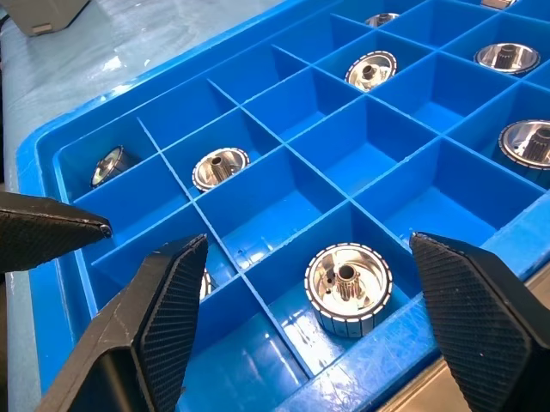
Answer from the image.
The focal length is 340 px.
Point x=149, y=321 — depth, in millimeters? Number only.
66
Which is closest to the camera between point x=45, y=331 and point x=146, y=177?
point x=45, y=331
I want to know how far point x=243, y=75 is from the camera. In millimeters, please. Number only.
249
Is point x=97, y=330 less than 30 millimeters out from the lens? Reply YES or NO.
NO
